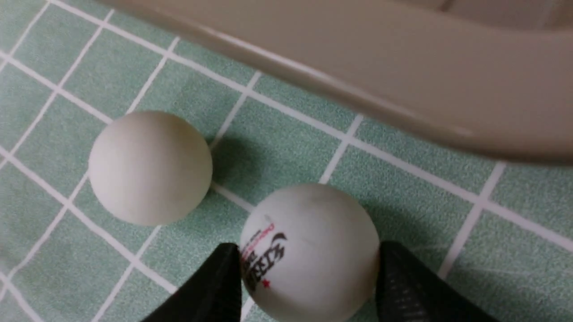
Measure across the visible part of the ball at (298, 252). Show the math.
Actual size ≈ 3.6 cm
Edge pixels: (241, 252), (378, 252)
Apparent size = 378 − 241 = 137 px
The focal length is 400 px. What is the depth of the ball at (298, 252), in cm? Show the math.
Depth = focal length × actual size / apparent size = 400 × 3.6 / 137 = 10.5 cm
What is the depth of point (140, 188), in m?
0.13
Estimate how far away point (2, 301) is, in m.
0.17
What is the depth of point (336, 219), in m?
0.10
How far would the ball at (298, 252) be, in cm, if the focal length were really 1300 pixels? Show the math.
Depth = focal length × actual size / apparent size = 1300 × 3.6 / 137 = 34.2 cm
